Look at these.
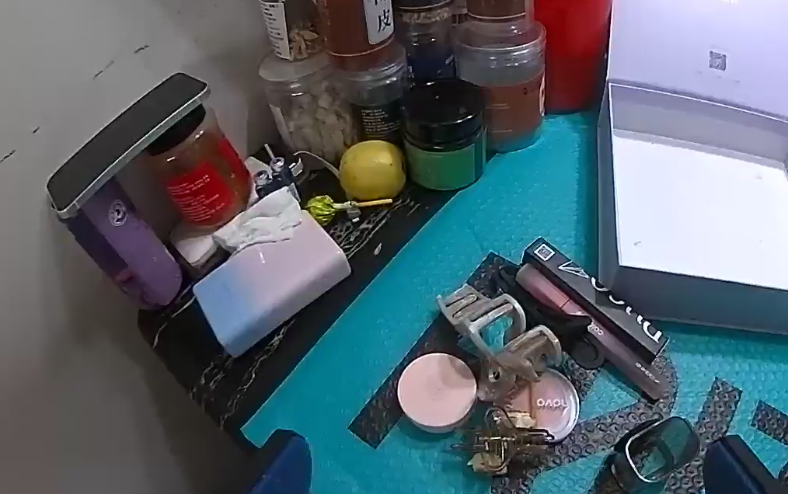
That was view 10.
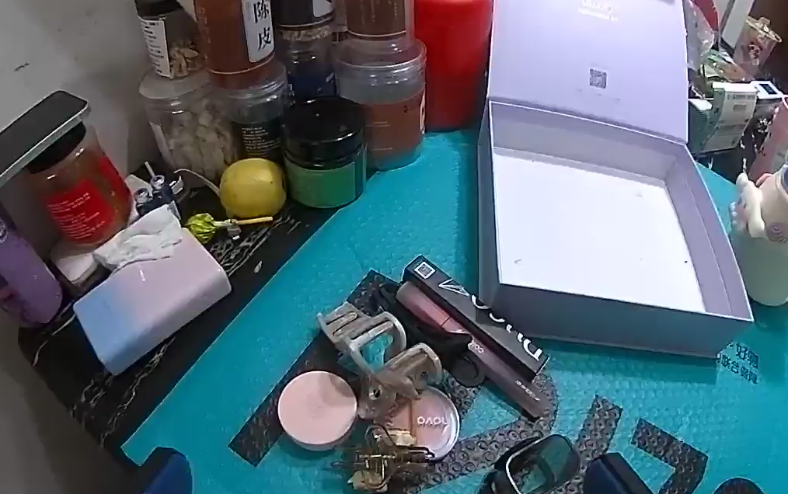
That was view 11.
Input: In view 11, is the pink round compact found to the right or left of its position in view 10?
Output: left
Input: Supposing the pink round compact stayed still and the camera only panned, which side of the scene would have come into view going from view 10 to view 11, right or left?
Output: right
